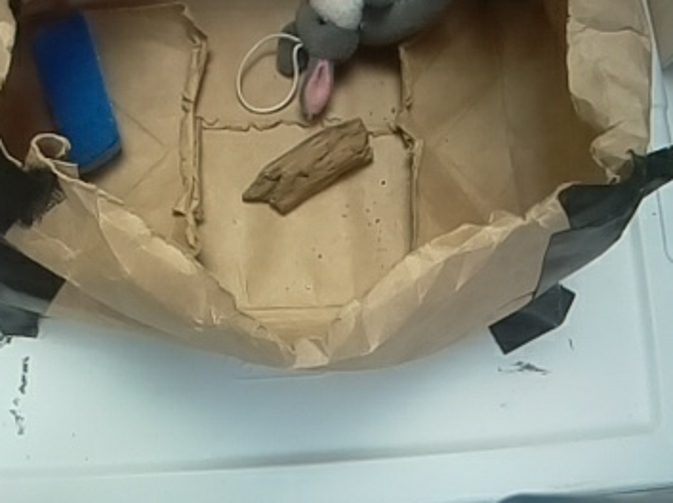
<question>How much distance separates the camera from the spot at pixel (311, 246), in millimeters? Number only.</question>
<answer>305</answer>
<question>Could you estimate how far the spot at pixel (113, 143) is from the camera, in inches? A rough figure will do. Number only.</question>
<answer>11</answer>
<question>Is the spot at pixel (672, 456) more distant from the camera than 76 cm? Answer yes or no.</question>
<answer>No</answer>
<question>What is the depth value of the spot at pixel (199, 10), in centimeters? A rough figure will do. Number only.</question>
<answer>32</answer>
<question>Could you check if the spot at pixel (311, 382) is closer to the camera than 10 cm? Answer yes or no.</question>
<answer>No</answer>
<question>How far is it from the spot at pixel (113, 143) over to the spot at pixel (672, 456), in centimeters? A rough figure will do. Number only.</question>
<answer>31</answer>
